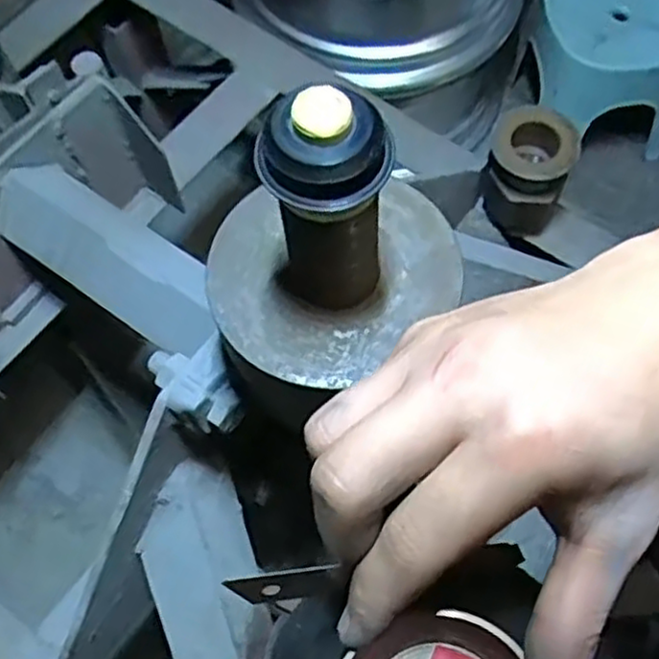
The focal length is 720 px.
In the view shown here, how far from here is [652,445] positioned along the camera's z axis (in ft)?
0.606

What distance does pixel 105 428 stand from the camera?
103.1cm

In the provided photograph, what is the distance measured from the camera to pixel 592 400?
0.180 m

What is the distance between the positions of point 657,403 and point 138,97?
1.046m

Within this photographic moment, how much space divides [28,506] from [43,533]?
0.141 feet

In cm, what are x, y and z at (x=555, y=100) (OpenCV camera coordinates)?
(33.0, -32.2, 108.7)

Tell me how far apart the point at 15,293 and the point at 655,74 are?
0.883 m

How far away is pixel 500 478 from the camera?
173 mm

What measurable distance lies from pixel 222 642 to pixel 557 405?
0.462 meters

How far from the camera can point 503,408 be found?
177 millimetres

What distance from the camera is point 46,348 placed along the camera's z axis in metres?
1.041

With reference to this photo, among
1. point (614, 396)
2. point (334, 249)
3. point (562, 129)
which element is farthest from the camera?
point (562, 129)

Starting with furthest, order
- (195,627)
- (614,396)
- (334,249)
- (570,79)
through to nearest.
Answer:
(570,79) > (195,627) > (334,249) > (614,396)

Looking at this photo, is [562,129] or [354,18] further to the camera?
[354,18]

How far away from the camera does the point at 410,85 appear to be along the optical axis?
3.431 feet

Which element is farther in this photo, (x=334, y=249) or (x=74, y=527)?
(x=74, y=527)

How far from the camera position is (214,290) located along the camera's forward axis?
0.429m

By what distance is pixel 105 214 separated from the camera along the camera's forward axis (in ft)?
2.285

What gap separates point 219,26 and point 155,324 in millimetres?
440

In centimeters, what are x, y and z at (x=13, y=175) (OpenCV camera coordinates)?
(-28.4, -13.3, 70.6)

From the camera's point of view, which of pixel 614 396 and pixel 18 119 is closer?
pixel 614 396

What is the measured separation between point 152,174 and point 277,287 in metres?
0.444

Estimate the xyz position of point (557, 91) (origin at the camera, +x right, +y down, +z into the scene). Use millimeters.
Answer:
(330, -332, 1081)
